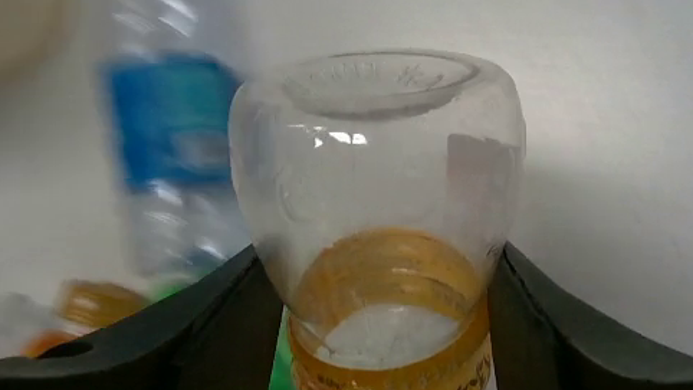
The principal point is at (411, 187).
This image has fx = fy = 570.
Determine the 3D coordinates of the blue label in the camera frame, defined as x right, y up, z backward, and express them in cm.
(-11.7, 3.9, -27.1)
